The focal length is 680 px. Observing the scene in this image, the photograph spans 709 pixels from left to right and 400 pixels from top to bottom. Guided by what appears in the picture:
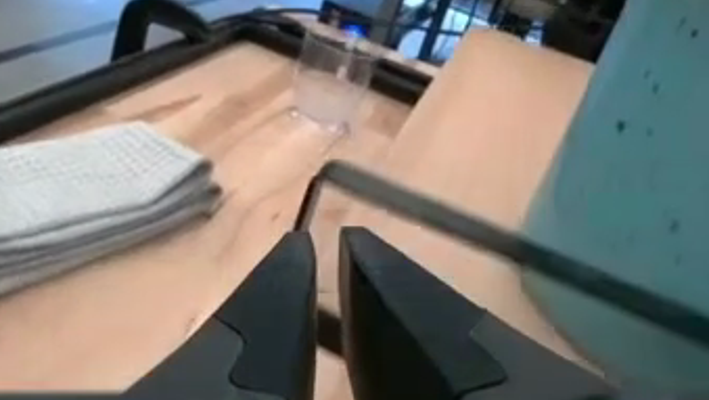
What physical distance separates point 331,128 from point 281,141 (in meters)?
0.08

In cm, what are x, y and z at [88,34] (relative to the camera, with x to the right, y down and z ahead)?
(-119.9, -74.3, 287.9)

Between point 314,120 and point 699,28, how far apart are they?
508 mm

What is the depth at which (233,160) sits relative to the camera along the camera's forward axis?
0.53 metres

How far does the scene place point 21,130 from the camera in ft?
1.51

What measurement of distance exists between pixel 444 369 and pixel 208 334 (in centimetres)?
2.3

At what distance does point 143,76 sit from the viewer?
0.60m

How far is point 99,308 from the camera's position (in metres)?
0.35

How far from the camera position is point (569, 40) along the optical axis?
26.51 inches

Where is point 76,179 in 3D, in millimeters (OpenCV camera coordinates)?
(-171, -12, 397)

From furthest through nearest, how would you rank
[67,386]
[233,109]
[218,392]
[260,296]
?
[233,109] > [67,386] > [260,296] > [218,392]

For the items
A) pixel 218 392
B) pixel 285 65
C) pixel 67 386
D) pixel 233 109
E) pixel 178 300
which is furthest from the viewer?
pixel 285 65

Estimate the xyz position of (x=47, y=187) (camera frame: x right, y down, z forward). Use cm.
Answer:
(-18.1, -0.7, 37.8)

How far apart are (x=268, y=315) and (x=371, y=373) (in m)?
0.02

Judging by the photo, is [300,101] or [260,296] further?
[300,101]

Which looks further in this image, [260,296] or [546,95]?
[546,95]

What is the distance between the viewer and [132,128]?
46.0cm

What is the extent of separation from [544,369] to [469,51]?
1.309ft

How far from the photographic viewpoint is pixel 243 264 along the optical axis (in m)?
0.42

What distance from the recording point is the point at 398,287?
0.276 ft

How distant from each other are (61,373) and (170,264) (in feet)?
0.34

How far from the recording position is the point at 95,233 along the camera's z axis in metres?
0.37

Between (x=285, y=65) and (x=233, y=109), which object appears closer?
(x=233, y=109)
